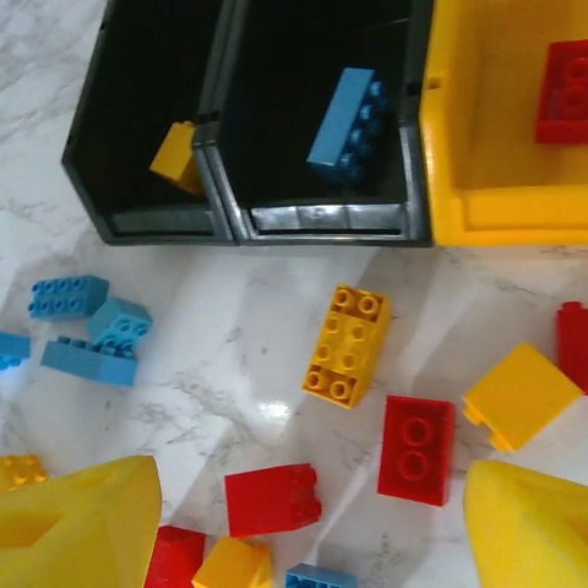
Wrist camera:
With scissors working up from the picture's bottom, which of the long red brick @ (577, 90) or the loose legos do they reach first? The loose legos
In the camera's view, shifting the gripper which way, left or right, would widen the sideways gap to the loose legos? Right
Which of the loose legos or the two-stud red brick @ (417, 448) would come nearer the other if slid leftward in the camera's view? The two-stud red brick
To give the small red brick @ (272, 499) more sideways clearance from the long red brick @ (577, 90), which way should the small red brick @ (272, 499) be slid in the image, right or left? Left
Measuring how far the orange cube @ (522, 395) is from the two-stud red brick @ (417, 448), with the tape's end hooked on the orange cube @ (522, 395), which way does the tape run across the photo: right or left? Left
Which direction, right or left, would the small red brick @ (272, 499) need to go to end up on the other side of the orange cube @ (522, 395) as seen by the camera? Right
